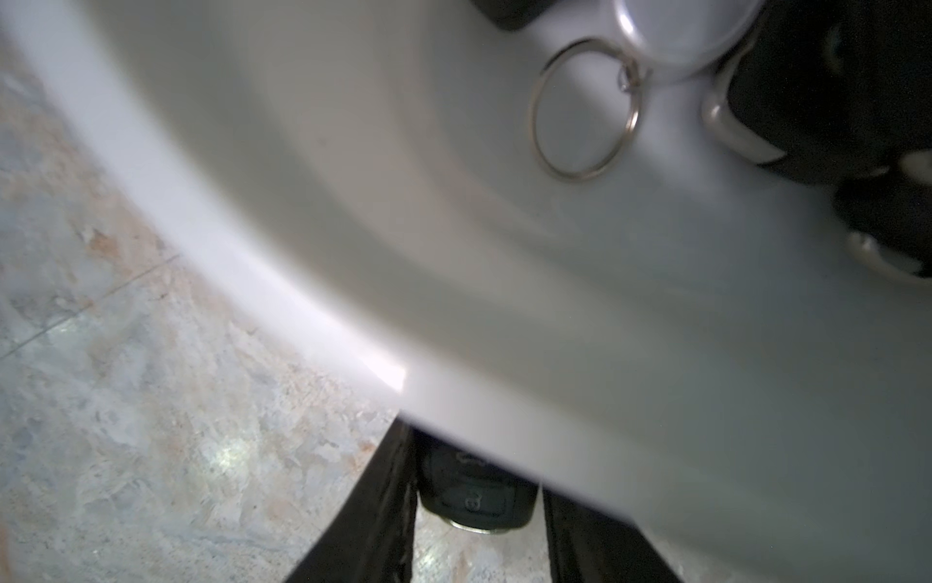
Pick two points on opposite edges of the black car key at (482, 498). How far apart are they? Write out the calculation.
Actual size ≈ 3.0 cm
Edges: (418, 469), (529, 519)
Apparent size = √((529 − 418)² + (519 − 469)²) = 122 px
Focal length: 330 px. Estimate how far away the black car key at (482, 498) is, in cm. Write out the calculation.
Distance from the camera = focal length × actual size ÷ apparent size = 330 × 3.0 ÷ 122 = 8.1 cm
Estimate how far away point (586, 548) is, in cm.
6.3
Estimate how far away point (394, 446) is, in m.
0.08
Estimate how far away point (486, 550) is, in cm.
10.2
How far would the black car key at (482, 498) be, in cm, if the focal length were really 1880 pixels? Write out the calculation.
Distance from the camera = focal length × actual size ÷ apparent size = 1880 × 3.0 ÷ 122 = 46.2 cm
